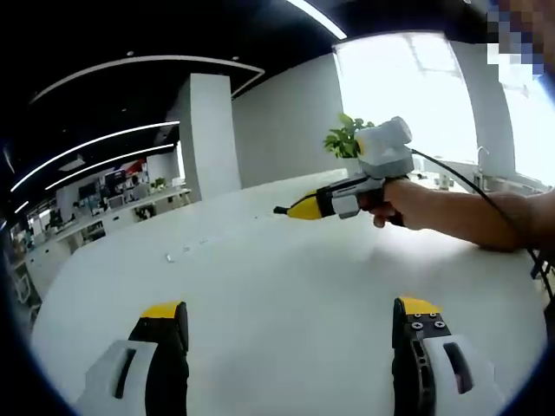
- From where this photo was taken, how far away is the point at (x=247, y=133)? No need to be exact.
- Approx. 11 feet
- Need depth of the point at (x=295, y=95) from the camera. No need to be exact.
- Approx. 8 feet
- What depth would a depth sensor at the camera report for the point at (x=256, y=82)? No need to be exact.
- Approx. 9 feet
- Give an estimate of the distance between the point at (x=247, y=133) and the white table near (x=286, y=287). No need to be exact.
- Approx. 12 feet
